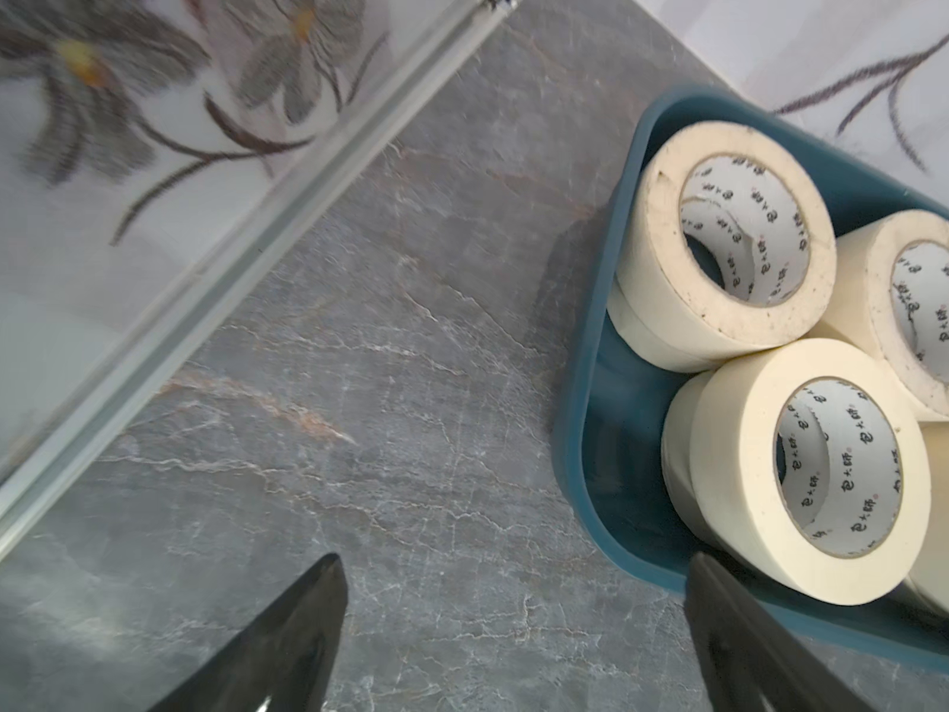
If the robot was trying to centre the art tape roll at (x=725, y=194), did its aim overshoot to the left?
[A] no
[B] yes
B
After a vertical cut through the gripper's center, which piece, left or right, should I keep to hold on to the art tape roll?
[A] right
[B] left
A
